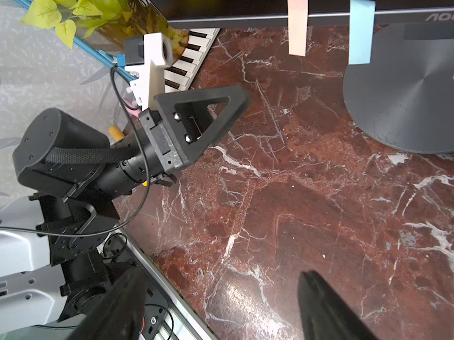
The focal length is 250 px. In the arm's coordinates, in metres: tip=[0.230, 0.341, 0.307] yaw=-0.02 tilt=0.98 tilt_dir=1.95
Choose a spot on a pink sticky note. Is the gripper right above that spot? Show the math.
Pink sticky note: pixel (297, 21)
Spot straight below the gripper: (329, 262)
Gap right in the image ≈ 0.027 m (measured in the arm's xy plane; from this camera angle, the point appears left of the landing spot)
Gap up in the image ≈ 0.215 m
Image right, in the arm's axes = (cos(yaw), sin(yaw)) = (cos(-0.02), sin(-0.02)) = (1.000, -0.020)
Image up, in the arm's axes = (-sin(yaw), cos(yaw)) = (0.020, 1.000)
Move = gap right · image right + gap up · image up = 0.027 · (1.000, -0.020) + 0.215 · (0.020, 1.000) = (0.031, 0.214) m
Target = tip + move = (0.230, 0.341) + (0.031, 0.214) = (0.261, 0.555) m
Length of the move = √(0.031² + 0.214²) = 0.216 m
Lined up (within 0.02 m)? 0.216 ≥ 0.02, so no
